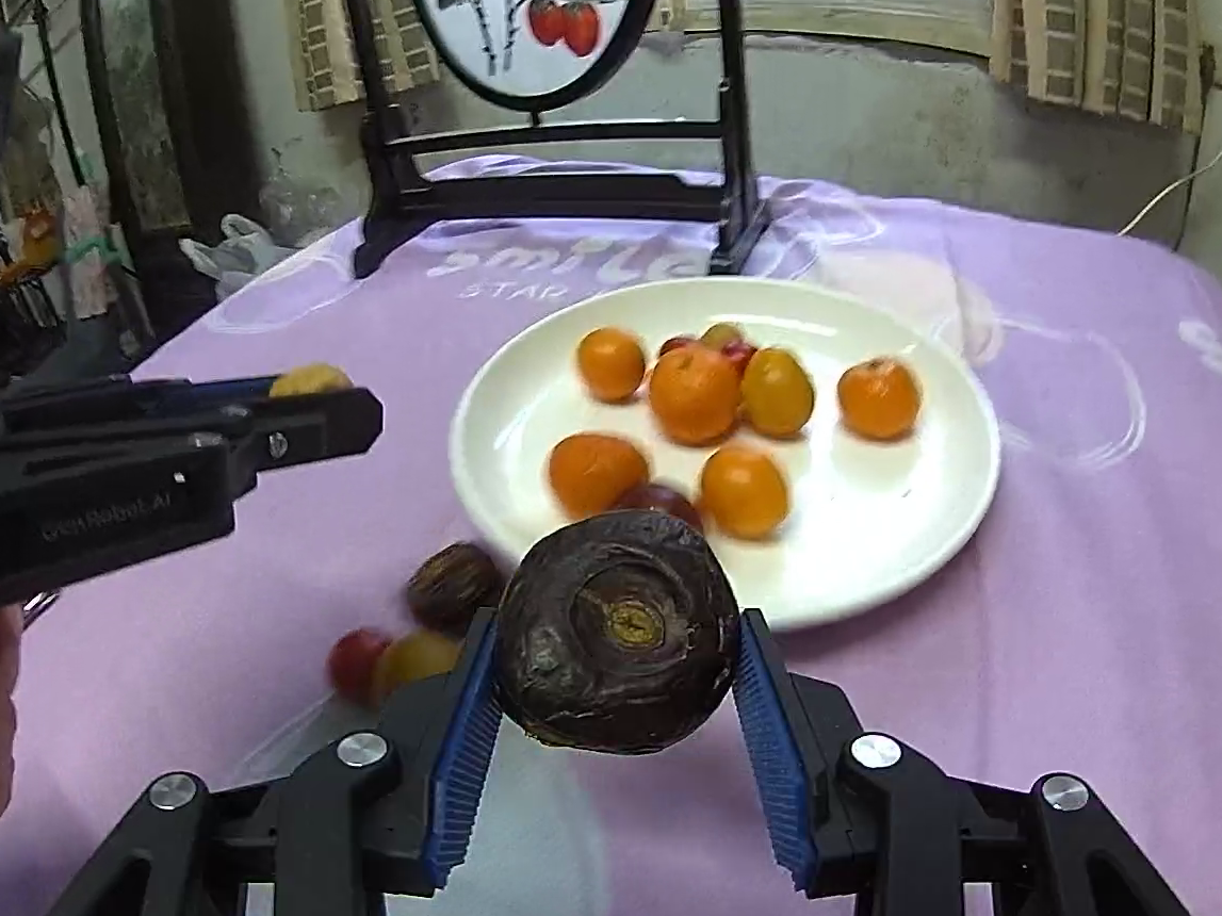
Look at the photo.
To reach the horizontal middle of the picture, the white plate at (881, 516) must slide left.
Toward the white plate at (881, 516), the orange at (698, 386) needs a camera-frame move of 3 in right, 2 in down and 1 in back.
